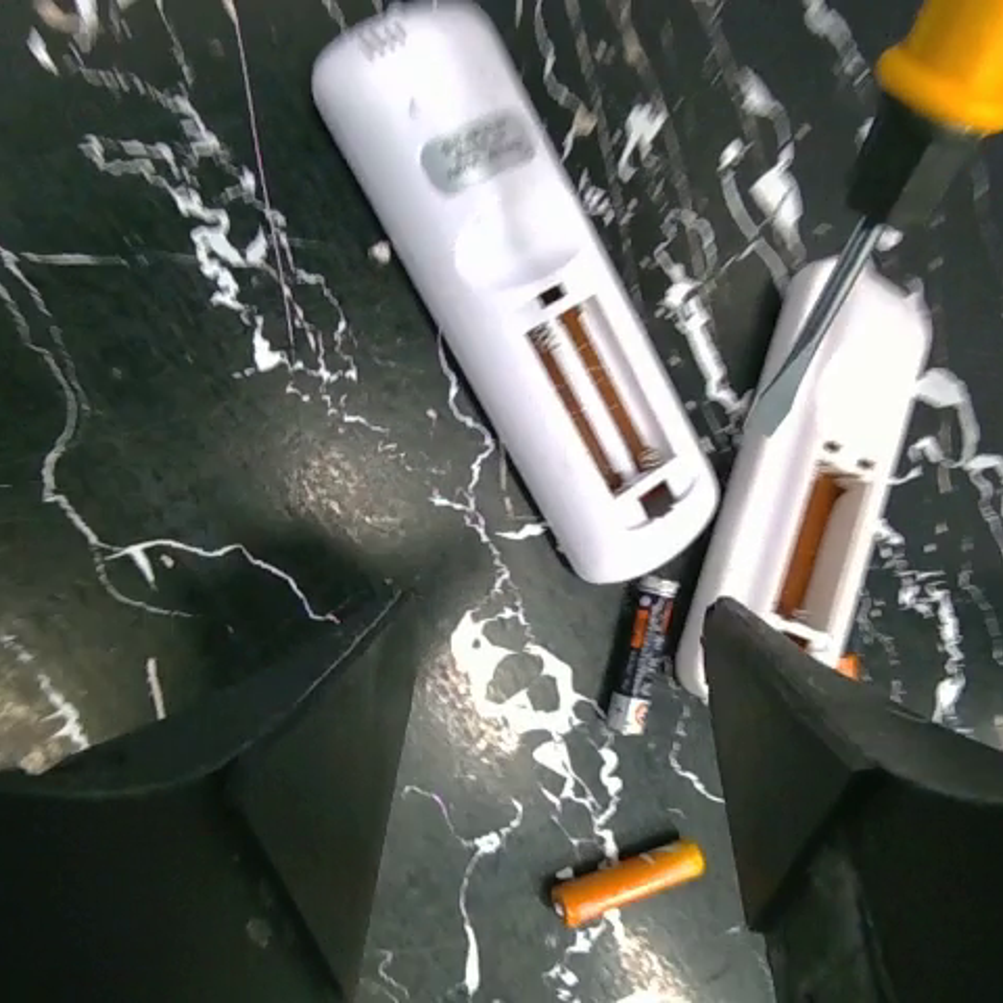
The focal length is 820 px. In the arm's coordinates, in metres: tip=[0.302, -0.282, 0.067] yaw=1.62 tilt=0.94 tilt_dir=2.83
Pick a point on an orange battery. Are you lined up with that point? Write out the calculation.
Orange battery: pixel (636, 878)
Spot straight below the gripper: (454, 584)
Error right in the picture: about 0.050 m
Error up in the picture: about -0.081 m
Picture right, in the arm's axes = (cos(yaw), sin(yaw)) = (cos(1.62), sin(1.62)) = (-0.049, 0.999)
Picture up, in the arm's axes = (-sin(yaw), cos(yaw)) = (-0.999, -0.049)
Move = error right * picture right + error up * picture up = 0.050 * (-0.049, 0.999) + (-0.081) * (-0.999, -0.049) = (0.078, 0.054) m
Target = tip + move = (0.302, -0.282) + (0.078, 0.054) = (0.380, -0.228) m
Length of the move = sqrt(0.078^2 + 0.054^2) = 0.095 m
Lined up (within 0.02 m)? 0.095 >= 0.02, so no
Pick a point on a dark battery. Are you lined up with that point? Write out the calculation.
Dark battery: pixel (655, 594)
Spot straight below the gripper: (454, 584)
Error right in the picture: about 0.054 m
Error up in the picture: about -0.004 m
Picture right, in the arm's axes = (cos(yaw), sin(yaw)) = (cos(1.62), sin(1.62)) = (-0.049, 0.999)
Picture up, in the arm's axes = (-sin(yaw), cos(yaw)) = (-0.999, -0.049)
Move = error right * picture right + error up * picture up = 0.054 * (-0.049, 0.999) + (-0.004) * (-0.999, -0.049) = (0.001, 0.054) m
Target = tip + move = (0.302, -0.282) + (0.001, 0.054) = (0.303, -0.228) m
Length of the move = sqrt(0.001^2 + 0.054^2) = 0.054 m
Lined up (within 0.02 m)? 0.054 >= 0.02, so no
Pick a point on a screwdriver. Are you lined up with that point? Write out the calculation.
Screwdriver: pixel (951, 74)
Spot straight below the gripper: (454, 584)
Error right in the picture: about 0.024 m
Error up in the picture: about 0.075 m
Picture right, in the arm's axes = (cos(yaw), sin(yaw)) = (cos(1.62), sin(1.62)) = (-0.049, 0.999)
Picture up, in the arm's axes = (-sin(yaw), cos(yaw)) = (-0.999, -0.049)
Move = error right * picture right + error up * picture up = 0.024 * (-0.049, 0.999) + 0.075 * (-0.999, -0.049) = (-0.076, 0.020) m
Target = tip + move = (0.302, -0.282) + (-0.076, 0.020) = (0.226, -0.262) m
Length of the move = sqrt((-0.076)^2 + 0.020^2) = 0.079 m
Lined up (within 0.02 m)? 0.079 >= 0.02, so no
